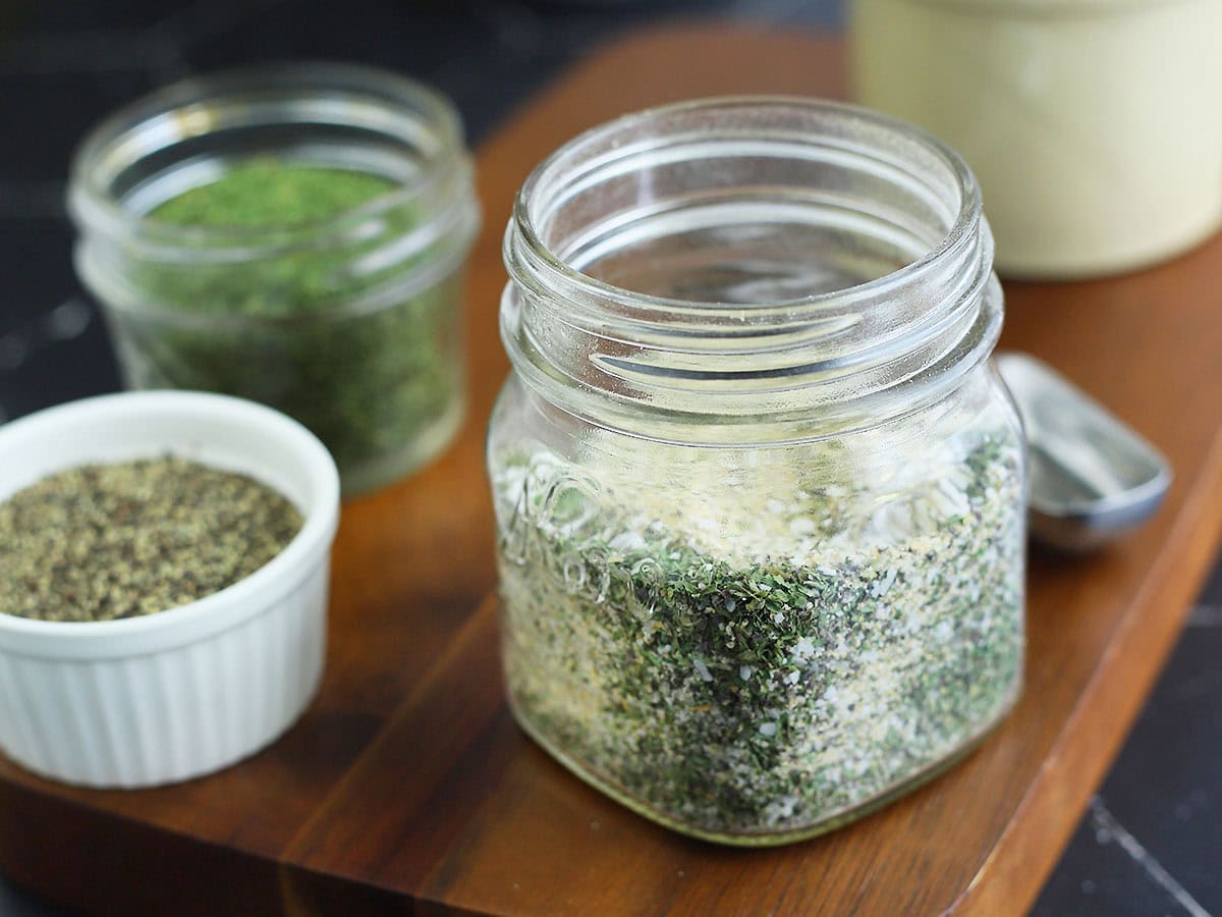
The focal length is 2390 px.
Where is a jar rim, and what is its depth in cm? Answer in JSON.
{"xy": [751, 334], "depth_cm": 31.8}
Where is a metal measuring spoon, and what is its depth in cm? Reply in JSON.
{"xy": [1079, 460], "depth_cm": 41.1}
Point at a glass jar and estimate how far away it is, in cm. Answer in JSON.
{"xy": [757, 465], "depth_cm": 33.3}
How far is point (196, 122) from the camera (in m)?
0.48
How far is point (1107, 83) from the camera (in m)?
0.46
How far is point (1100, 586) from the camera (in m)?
0.40
